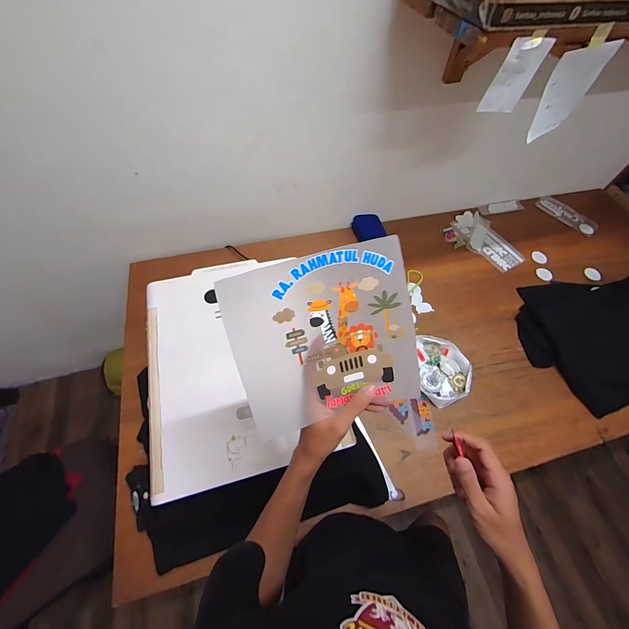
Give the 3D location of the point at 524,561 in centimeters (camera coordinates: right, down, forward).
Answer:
(23.0, 27.1, 32.5)

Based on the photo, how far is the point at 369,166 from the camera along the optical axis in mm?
992

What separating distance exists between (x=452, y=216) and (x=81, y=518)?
163.4cm

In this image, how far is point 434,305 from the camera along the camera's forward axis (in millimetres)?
1000

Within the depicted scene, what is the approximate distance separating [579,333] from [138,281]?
1.409 metres

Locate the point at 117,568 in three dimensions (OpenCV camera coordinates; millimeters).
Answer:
(-401, 518, 604)

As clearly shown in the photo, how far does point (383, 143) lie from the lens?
936 millimetres

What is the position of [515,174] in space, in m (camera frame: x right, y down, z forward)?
(0.831, -0.579, 1.226)

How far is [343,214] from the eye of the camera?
43.72 inches

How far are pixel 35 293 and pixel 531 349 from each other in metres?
2.110

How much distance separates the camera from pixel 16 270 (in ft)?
4.417

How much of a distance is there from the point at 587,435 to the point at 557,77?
0.863 m

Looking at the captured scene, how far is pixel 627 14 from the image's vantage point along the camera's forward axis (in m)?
0.464

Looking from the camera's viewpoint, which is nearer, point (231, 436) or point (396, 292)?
point (396, 292)

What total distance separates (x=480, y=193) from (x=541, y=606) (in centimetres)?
128.4

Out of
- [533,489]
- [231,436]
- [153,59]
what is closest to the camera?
[231,436]

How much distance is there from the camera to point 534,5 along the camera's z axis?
420mm

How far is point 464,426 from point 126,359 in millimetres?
942

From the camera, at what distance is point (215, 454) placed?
1.924 feet

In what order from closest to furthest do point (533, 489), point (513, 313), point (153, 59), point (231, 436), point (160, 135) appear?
point (231, 436)
point (153, 59)
point (160, 135)
point (513, 313)
point (533, 489)

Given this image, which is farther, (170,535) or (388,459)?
(388,459)

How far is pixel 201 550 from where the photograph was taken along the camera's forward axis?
63.1cm

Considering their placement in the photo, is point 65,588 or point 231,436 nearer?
point 231,436
